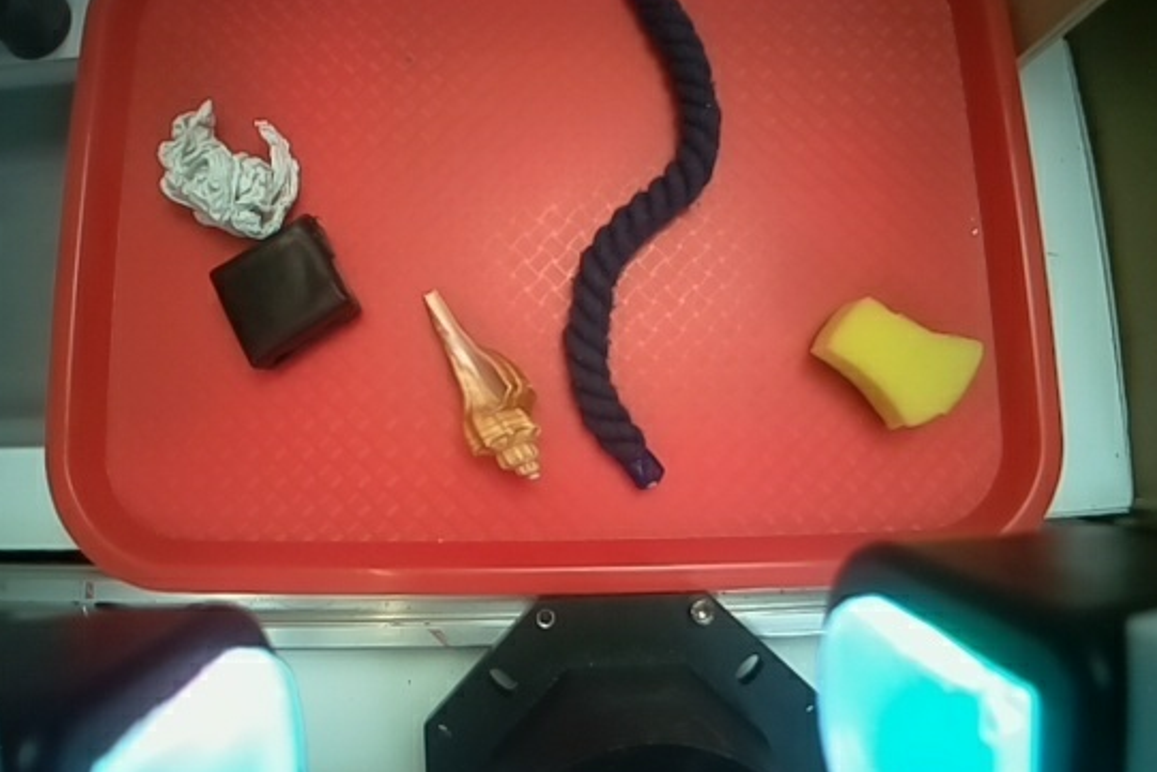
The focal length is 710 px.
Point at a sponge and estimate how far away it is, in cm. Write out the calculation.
Pixel: (897, 358)
Edge pixels: (816, 336), (963, 396)
Apparent span = sqrt((963 - 816)^2 + (396 - 336)^2) = 159 px
Actual span ≈ 5.9 cm
Distance from the camera = focal length * actual span / apparent span = 710 * 5.9 / 159 = 26.3 cm
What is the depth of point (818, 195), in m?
0.30
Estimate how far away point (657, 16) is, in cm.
30.0
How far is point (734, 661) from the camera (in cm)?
25.7
